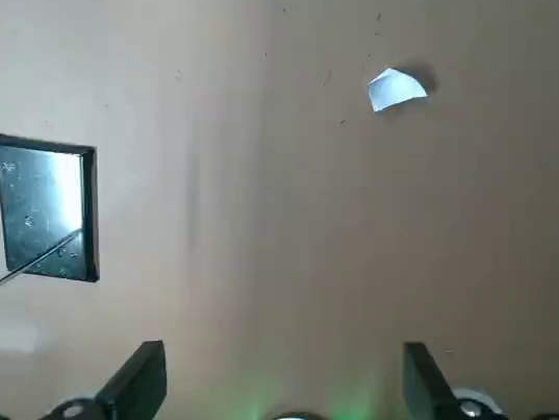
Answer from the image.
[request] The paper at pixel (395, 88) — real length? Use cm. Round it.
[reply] It measures roughly 6 cm.
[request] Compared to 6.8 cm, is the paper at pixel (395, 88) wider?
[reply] No.
